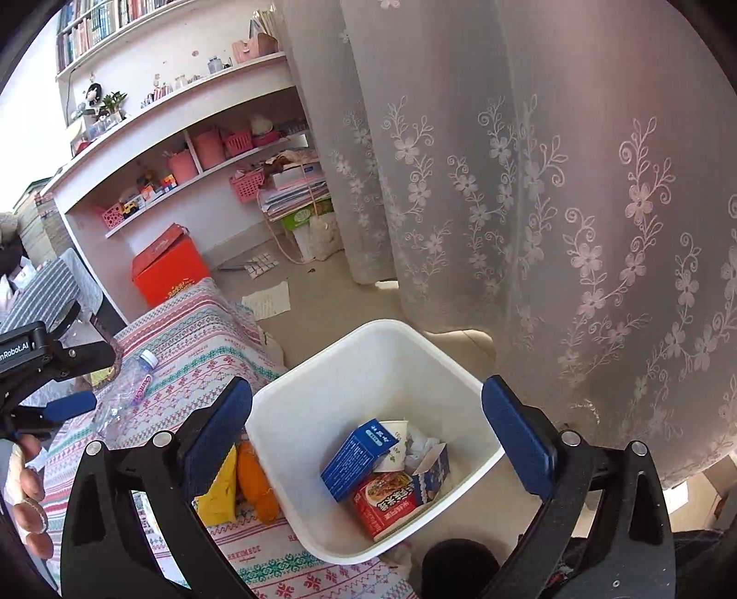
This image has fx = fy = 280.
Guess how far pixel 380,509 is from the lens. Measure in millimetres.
311 mm.
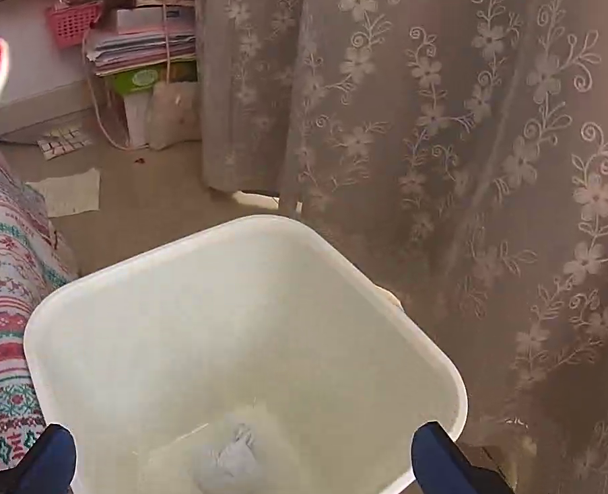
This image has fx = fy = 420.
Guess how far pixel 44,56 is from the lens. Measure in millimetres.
952 mm.
